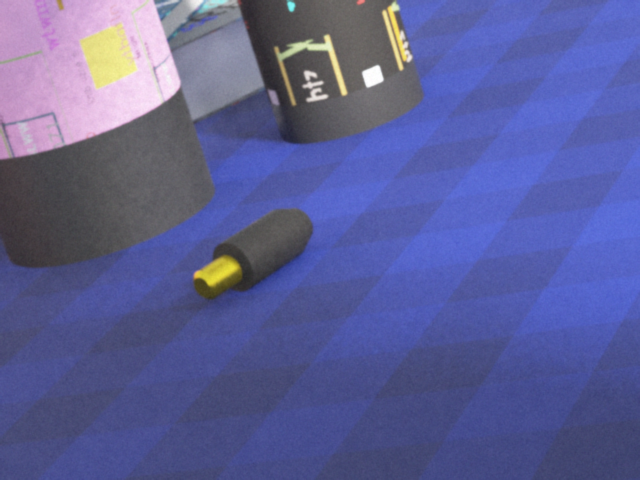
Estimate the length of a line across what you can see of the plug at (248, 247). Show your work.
Real span ≈ 1.6 cm
Opposite edges: (238, 232), (267, 276)
Span in the image = √((267 - 238)² + (276 - 232)²) = 53 px
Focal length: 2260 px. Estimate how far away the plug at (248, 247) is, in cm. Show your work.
Depth = focal length · real span / span in the image = 2260 · 1.6 / 53 = 68.2 cm
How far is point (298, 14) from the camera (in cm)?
79.1
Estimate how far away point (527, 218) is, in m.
0.660
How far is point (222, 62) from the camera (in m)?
0.898
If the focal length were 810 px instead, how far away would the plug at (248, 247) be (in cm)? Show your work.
Depth = focal length · real span / span in the image = 810 · 1.6 / 53 = 24.5 cm
